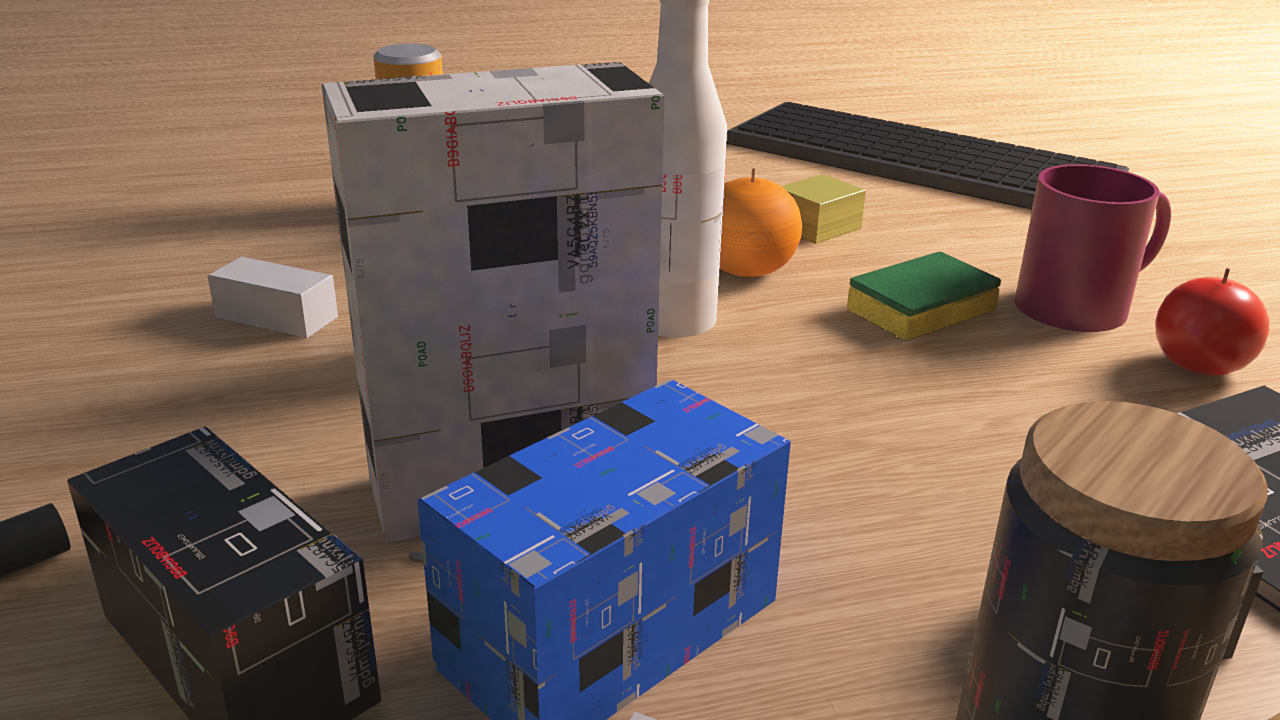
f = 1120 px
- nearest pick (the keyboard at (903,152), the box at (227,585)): The box.
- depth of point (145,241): 89 cm.
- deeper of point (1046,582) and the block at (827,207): The block at (827,207).
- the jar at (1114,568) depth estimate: 34 cm.
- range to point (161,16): 158 cm.
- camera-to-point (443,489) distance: 45 cm.
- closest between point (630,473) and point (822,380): Point (630,473).
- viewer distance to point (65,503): 59 cm.
